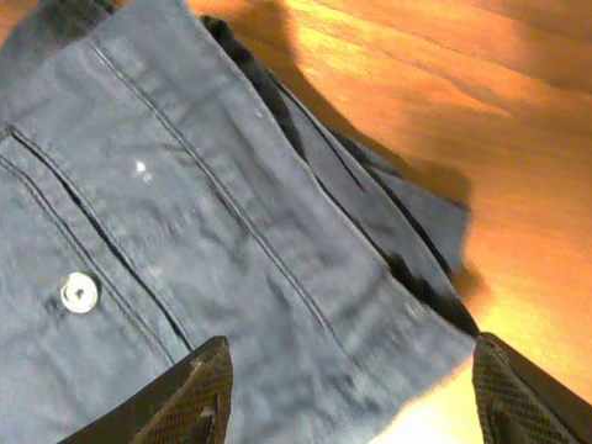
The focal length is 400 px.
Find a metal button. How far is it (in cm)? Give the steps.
Position in the image: (79, 292)
Edges: (79, 273), (79, 313)
Size in the image = 313 - 273 = 40 px
Real size ≈ 2.2 cm
Distance from the camera = focal length · real size / size in the image = 400 · 2.2 / 40 = 22.0 cm
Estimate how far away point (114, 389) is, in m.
0.212
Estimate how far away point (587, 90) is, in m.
0.199
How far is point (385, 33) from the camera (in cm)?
20.7
